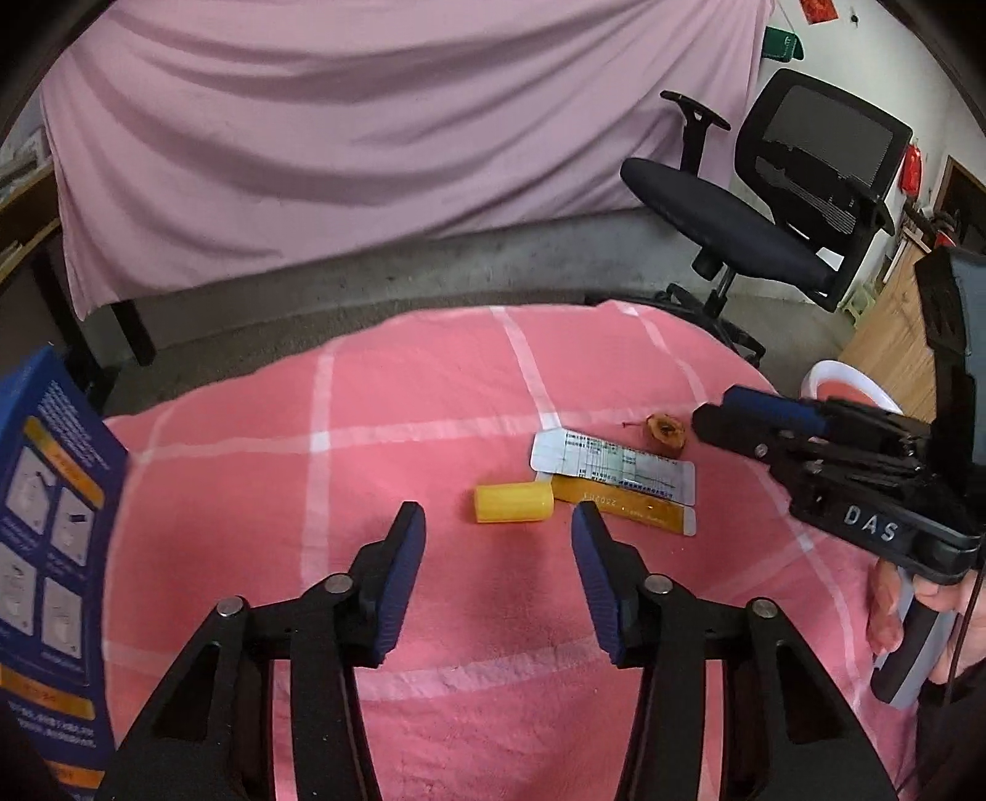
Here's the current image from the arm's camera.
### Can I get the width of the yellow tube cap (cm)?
1.5 cm

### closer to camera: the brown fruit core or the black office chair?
the brown fruit core

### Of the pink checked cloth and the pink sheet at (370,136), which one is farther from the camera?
the pink sheet

